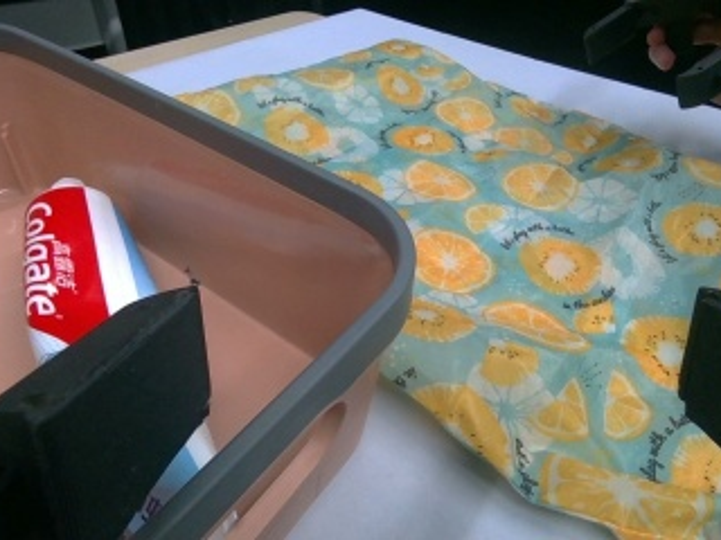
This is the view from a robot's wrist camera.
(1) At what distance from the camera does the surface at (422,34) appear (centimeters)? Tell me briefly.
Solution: It's 56.3 centimeters away.
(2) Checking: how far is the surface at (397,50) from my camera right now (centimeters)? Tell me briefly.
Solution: 45.4 centimeters or so.
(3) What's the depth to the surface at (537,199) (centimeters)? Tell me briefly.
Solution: About 31.6 centimeters from the camera.
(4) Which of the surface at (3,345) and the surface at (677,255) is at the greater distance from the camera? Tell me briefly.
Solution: The more distant is the surface at (677,255).
